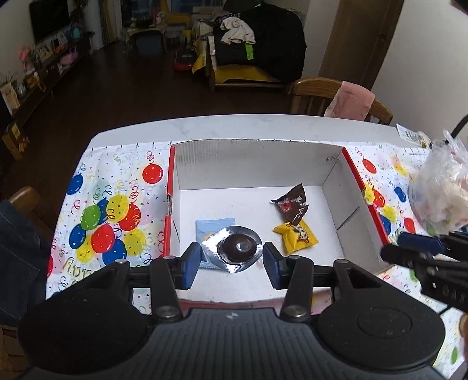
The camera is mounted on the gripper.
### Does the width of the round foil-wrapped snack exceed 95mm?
no

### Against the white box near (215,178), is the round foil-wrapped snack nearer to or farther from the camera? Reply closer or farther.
closer

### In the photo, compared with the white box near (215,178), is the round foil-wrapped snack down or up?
down

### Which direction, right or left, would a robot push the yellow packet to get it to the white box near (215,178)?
left

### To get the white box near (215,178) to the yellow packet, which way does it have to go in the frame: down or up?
down

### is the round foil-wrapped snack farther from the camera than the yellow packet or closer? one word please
closer

